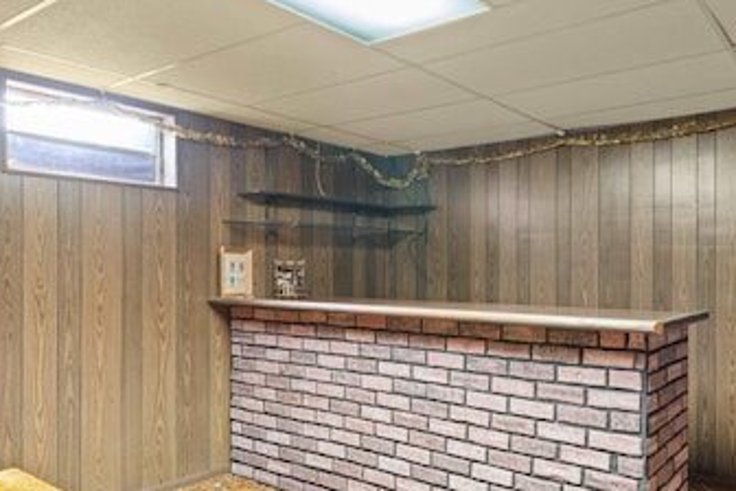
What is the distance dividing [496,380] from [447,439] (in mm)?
410

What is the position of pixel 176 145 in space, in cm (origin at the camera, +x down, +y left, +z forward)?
(-56, 106, 379)

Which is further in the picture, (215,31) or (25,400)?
(25,400)

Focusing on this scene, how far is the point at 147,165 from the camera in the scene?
148 inches

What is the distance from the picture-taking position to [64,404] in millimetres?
3336

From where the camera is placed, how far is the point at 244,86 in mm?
3248

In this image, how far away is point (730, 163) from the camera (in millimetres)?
3342

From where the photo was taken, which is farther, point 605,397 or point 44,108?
point 44,108

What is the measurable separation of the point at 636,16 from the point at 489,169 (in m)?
2.28

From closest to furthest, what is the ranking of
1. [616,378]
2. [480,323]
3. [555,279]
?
1. [616,378]
2. [480,323]
3. [555,279]

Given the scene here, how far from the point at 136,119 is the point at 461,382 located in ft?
7.53

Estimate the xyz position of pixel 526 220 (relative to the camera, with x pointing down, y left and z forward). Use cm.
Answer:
(-17, -113, 423)

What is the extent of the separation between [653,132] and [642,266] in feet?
2.70

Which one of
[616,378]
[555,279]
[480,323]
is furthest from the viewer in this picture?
[555,279]

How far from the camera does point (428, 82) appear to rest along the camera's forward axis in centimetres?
307

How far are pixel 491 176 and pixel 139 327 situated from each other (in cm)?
248

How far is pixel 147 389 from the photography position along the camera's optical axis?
363 cm

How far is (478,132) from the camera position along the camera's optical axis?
13.4ft

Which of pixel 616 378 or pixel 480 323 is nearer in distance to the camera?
pixel 616 378

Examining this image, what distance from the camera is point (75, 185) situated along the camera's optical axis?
11.2 ft

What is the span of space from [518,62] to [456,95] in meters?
0.58

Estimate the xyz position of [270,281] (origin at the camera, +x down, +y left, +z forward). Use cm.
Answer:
(25, 61, 423)

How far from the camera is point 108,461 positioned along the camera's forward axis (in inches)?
136
